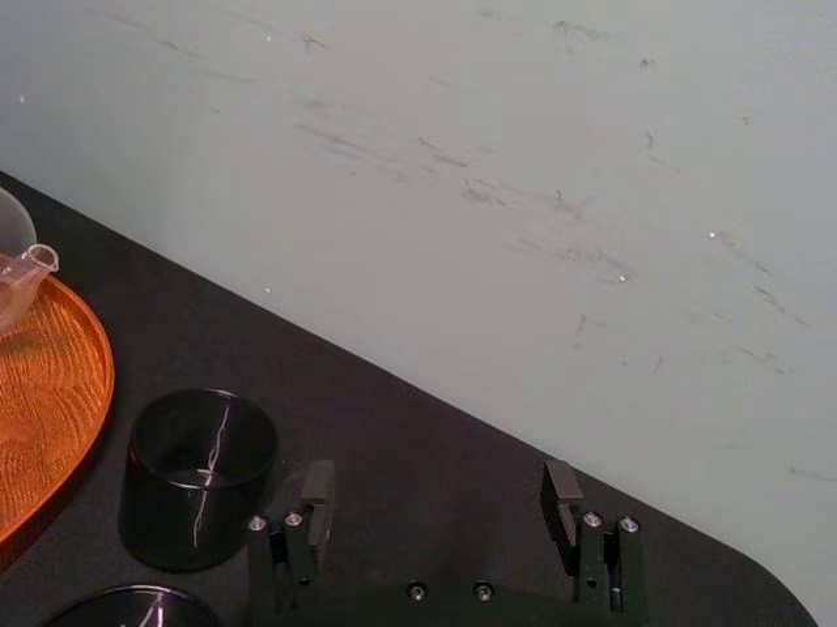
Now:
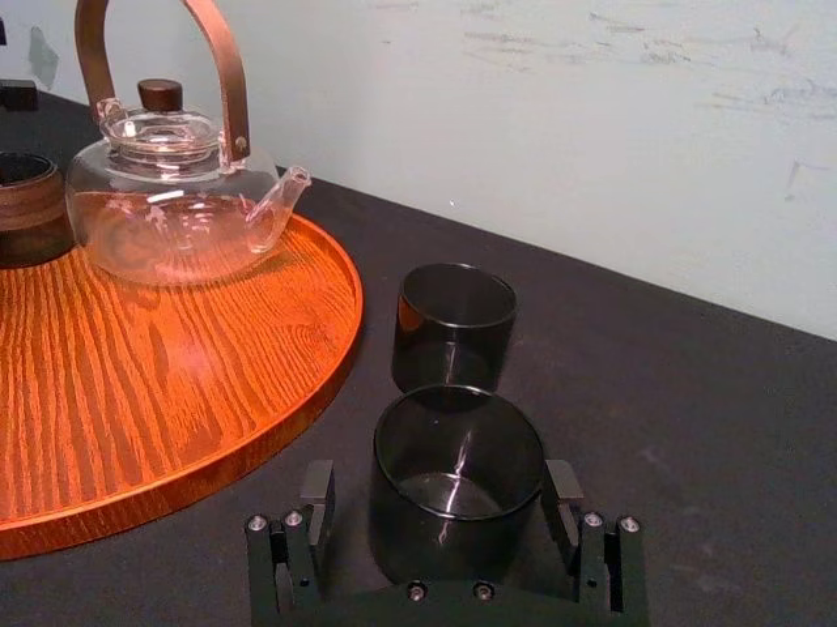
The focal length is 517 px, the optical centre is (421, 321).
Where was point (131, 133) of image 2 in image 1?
out of view
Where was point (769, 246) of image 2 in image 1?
[559, 386]
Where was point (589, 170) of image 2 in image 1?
[405, 285]
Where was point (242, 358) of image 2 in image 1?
out of view
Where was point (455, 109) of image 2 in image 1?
[280, 196]
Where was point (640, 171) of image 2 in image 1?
[452, 296]
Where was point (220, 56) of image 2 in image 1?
out of view
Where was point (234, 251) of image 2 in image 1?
out of view
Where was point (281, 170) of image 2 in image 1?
[76, 216]
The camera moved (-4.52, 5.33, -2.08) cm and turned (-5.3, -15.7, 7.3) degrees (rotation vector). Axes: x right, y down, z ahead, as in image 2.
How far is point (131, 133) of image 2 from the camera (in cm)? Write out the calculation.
Same point in image 1: out of view, so can't triangulate
Depth ~ 32.8 cm
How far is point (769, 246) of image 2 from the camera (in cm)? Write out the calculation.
Same point in image 1: (559, 386)
Lens distortion: small
Corrected for the turn = (559, 386) rotated by (5.3, 15.7, -7.3) degrees = (731, 313)
Disparity in y = 313 - 246 = 67 px
Pixels from centre = 313 - 321 = -8 px
Depth = (focal length * move down - pixels from centre * move ahead) / disparity = (517 * 5.33 - (-8) * (-2.08)) / 67 = (2755.61 - 16.64) / 67 = 2738.97 / 67 = 40.9 cm
